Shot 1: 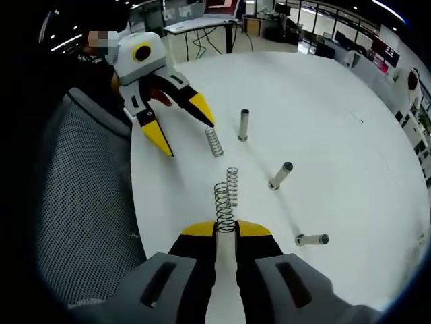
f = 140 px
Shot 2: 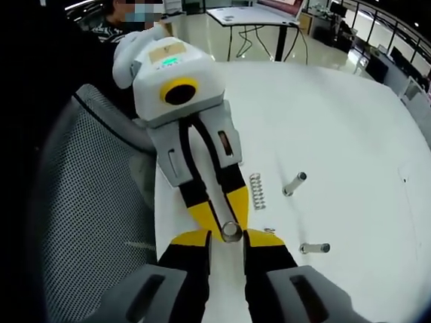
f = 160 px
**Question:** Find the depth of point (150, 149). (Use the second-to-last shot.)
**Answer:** Approx. 24.0 cm

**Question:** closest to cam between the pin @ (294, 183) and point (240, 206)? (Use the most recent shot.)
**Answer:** Point (240, 206)

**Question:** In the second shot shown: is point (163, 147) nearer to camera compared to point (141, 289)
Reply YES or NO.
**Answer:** NO

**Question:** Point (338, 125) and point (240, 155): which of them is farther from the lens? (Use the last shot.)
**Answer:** Point (338, 125)

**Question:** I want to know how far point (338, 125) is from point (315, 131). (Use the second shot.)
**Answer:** Approx. 8.6 cm

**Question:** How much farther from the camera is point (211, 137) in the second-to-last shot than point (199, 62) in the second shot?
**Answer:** 15.6 cm

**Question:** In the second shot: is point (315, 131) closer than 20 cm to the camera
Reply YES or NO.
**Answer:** NO

